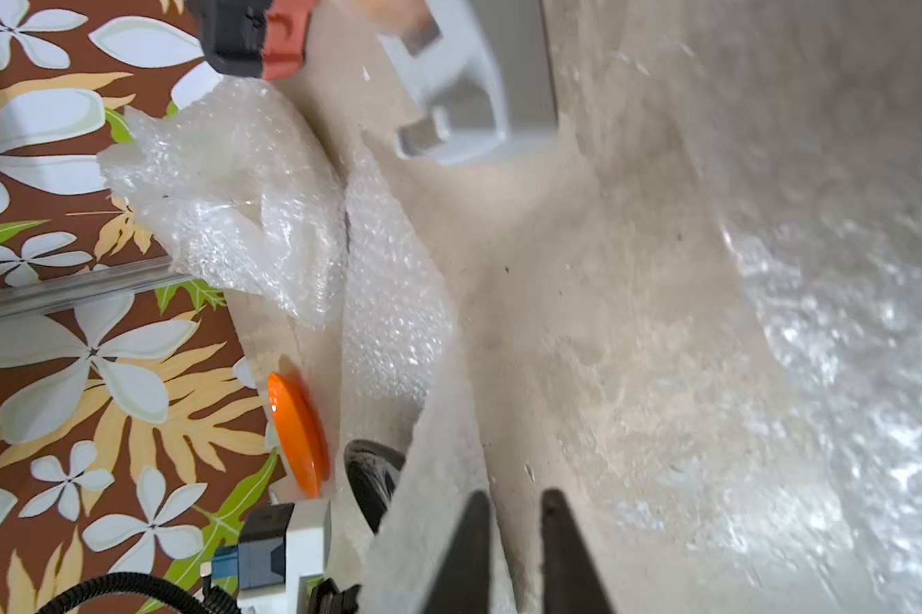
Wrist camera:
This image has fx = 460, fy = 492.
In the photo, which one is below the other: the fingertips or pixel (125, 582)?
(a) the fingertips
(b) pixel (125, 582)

(b)

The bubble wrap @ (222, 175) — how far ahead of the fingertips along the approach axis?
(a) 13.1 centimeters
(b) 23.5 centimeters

(b)

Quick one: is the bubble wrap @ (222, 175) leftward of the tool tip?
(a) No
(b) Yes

(b)

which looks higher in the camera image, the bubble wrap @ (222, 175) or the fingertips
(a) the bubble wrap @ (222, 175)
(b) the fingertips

(a)

